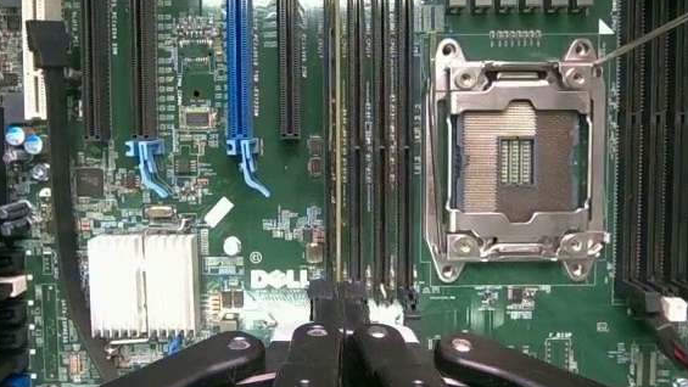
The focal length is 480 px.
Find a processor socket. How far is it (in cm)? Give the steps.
Position in the image: (514, 132)
Edge pixels: (515, 62), (515, 261)
Size in pixels = 261 − 62 = 199 px
Actual size ≈ 8.3 cm
Distance from the camera = focal length × actual size ÷ size in pixels = 480 × 8.3 ÷ 199 = 20.0 cm
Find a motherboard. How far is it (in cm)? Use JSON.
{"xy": [337, 74], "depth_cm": 20.0}
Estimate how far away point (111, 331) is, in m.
0.200
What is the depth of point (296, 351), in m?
0.100
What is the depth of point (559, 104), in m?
0.197
